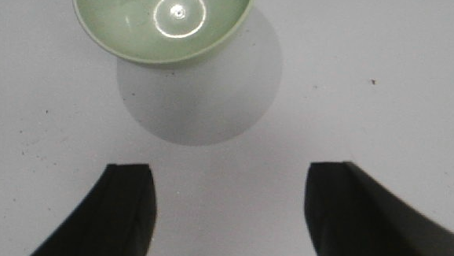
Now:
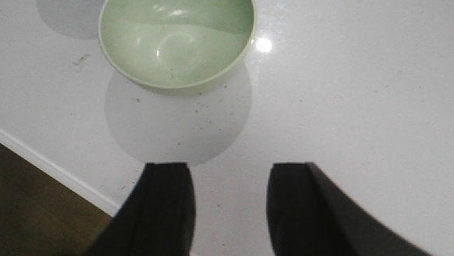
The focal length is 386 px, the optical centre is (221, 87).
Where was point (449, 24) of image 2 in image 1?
out of view
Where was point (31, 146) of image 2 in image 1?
out of view
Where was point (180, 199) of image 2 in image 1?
on the gripper
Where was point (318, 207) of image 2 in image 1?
on the gripper
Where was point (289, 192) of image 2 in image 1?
on the gripper
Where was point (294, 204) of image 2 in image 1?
on the gripper
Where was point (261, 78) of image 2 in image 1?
[85, 83]
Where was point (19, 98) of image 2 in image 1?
out of view
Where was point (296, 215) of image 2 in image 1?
on the gripper
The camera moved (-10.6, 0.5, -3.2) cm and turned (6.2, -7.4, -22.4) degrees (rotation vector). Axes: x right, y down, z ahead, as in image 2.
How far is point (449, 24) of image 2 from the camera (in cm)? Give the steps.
Match in image 1: out of view, so can't triangulate
Depth by eye ≈ 38.3 cm
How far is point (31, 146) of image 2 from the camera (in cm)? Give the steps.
Match in image 1: out of view, so can't triangulate
Depth by eye ≈ 34.4 cm
